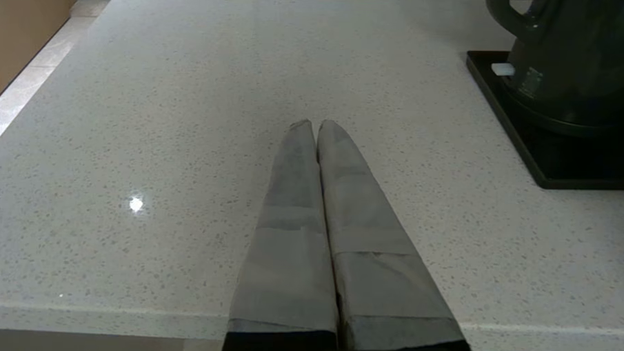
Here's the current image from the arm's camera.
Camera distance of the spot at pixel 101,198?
From the viewpoint of this photo, the spot at pixel 101,198 is 0.402 metres away.

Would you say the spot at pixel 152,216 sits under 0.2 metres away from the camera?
no

